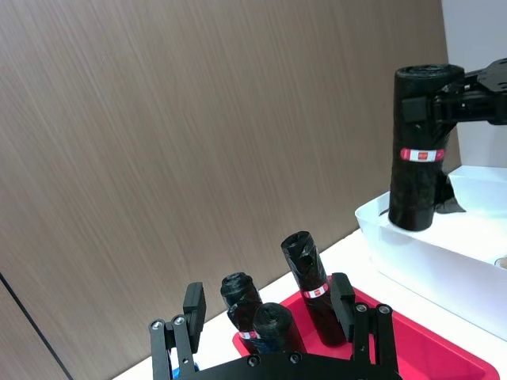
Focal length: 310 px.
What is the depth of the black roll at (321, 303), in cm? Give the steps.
Real size ≈ 16.1 cm
Edge pixels: (293, 235), (338, 343)
Size in pixels = √((338 − 293)² + (343 − 235)²) = 117 px
Distance = focal length × real size ÷ size in pixels = 310 × 16.1 ÷ 117 = 42.7 cm
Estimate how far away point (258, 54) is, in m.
0.555
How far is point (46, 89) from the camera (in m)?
0.434
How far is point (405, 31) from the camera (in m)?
0.682
